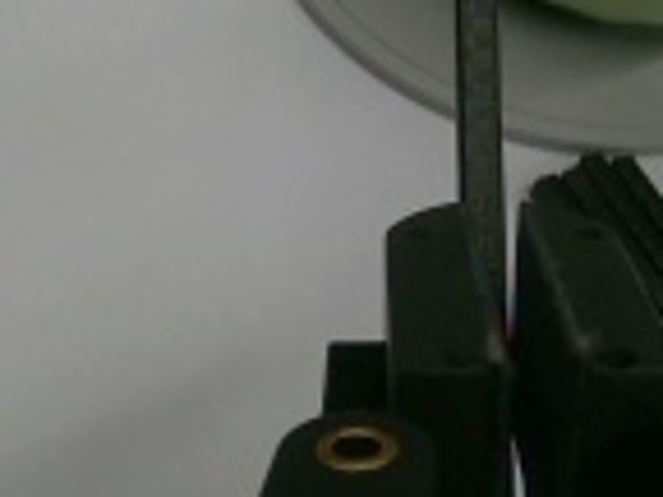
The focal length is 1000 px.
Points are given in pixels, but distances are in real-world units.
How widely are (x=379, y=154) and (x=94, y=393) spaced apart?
7.8 cm

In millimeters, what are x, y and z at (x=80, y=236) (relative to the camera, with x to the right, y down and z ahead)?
(-49, -2, 203)

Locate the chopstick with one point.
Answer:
(471, 16)

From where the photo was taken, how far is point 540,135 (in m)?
0.222

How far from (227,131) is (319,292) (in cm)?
4.3

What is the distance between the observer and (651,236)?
0.212m

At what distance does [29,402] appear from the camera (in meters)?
0.186

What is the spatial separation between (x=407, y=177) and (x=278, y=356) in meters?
0.050

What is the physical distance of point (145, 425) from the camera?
0.186 m

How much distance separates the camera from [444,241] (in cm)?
9.7

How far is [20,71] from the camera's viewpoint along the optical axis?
22.0 centimetres

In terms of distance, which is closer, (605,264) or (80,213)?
(605,264)

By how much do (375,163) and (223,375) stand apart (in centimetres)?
5.8

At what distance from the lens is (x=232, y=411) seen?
189 millimetres

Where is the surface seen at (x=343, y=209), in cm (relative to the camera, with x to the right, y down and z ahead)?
(0.3, -0.8, 21.2)

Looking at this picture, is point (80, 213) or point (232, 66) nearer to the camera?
point (80, 213)

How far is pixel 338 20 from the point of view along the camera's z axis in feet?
0.757

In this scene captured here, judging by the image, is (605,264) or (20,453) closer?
(605,264)
